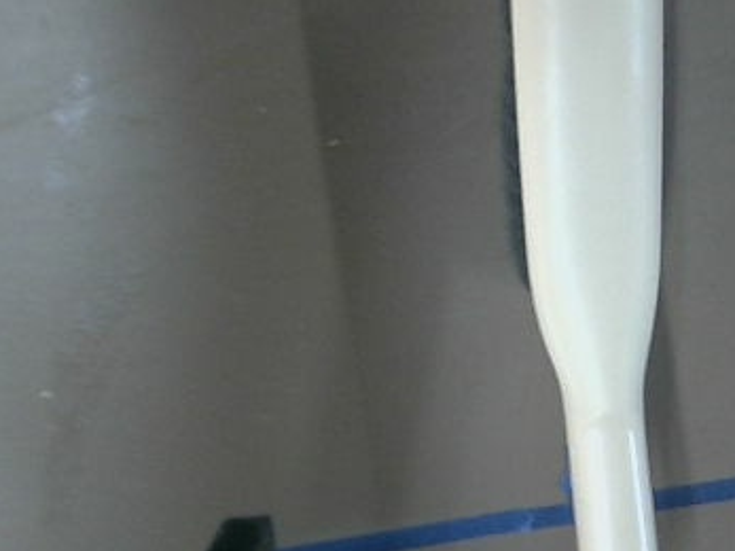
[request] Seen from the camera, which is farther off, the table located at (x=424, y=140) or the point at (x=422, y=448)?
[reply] The point at (x=422, y=448), by depth.
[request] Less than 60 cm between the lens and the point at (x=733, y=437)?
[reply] yes
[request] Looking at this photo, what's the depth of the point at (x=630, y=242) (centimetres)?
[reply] I'd estimate 27.3 cm.
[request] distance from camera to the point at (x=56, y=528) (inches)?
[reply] The point at (x=56, y=528) sits about 14.8 in away.
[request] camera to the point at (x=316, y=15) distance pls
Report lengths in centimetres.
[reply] The point at (x=316, y=15) sits about 28.9 cm away.
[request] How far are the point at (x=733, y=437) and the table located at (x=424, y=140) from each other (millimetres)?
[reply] It comes to 169 mm.
